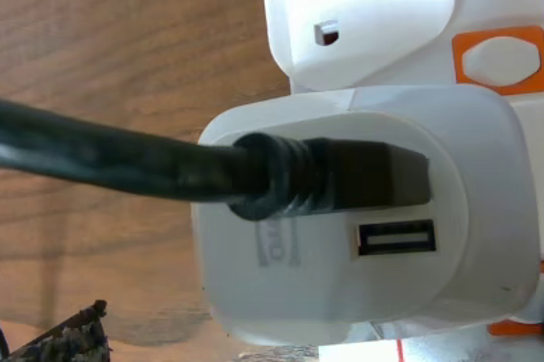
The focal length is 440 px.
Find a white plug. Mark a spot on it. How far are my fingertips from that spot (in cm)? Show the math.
Where the fingertips would meet: at (313, 337), depth ≈ 9.5 cm
White plug: at (392, 273), depth ≈ 7.5 cm
Ahead = object depth - fingertip depth = 7.5 - 9.5 = -2.0 cm
Right of the fingertips ≈ 1.3 cm
Down from the fingertips ≈ -1.8 cm
Straight-line distance = sqrt(ahead^2 + right^2 + down^2) = sqrt((-2.0)^2 + 1.3^2 + (-1.8)^2) = 3.0 cm
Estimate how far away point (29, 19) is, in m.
0.19
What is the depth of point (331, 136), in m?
0.08
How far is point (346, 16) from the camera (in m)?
0.11
